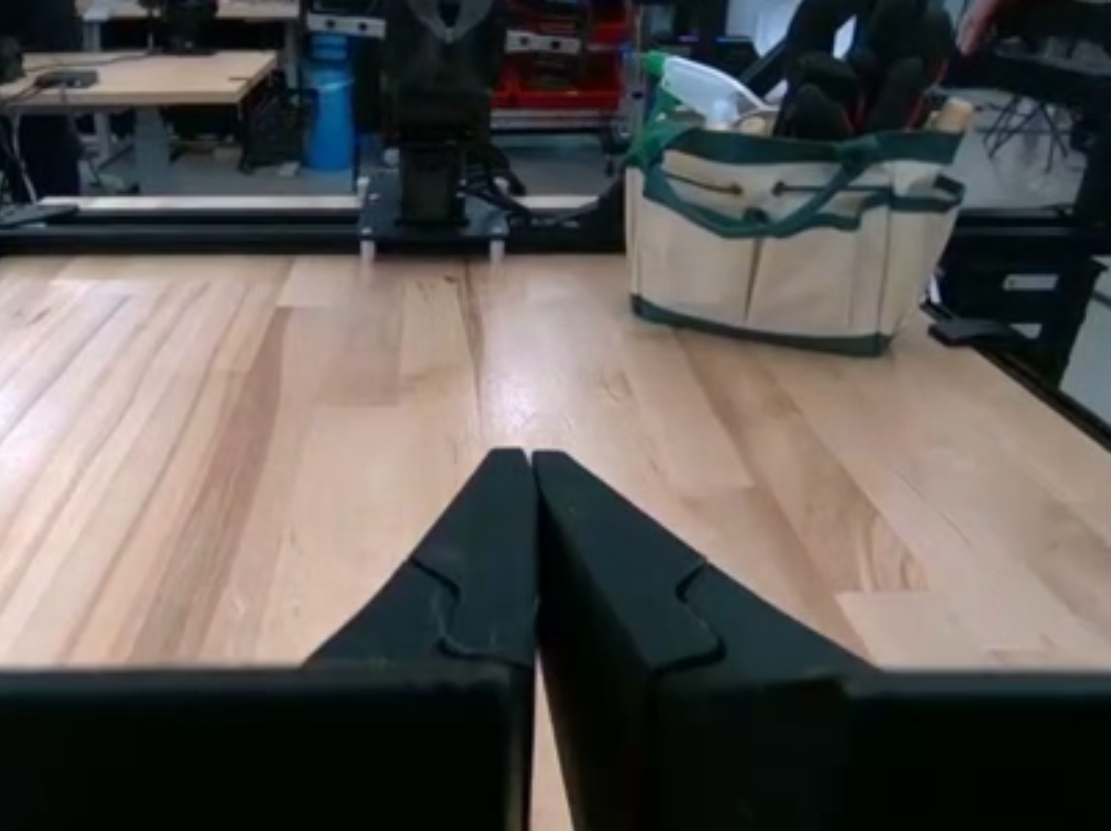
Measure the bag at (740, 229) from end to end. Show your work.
Real span ≈ 19.4 cm
Edge pixels: (628, 220), (943, 246)
Span in the image = √((943 − 628)² + (246 − 220)²) = 316 px
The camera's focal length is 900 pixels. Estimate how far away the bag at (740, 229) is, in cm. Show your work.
Depth = focal length × real span / span in the image = 900 × 19.4 / 316 = 55.3 cm
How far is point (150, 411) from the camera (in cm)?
50.6
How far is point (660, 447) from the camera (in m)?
0.476
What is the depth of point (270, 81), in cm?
230.6
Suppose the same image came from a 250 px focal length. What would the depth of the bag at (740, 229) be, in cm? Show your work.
Depth = focal length × real span / span in the image = 250 × 19.4 / 316 = 15.3 cm
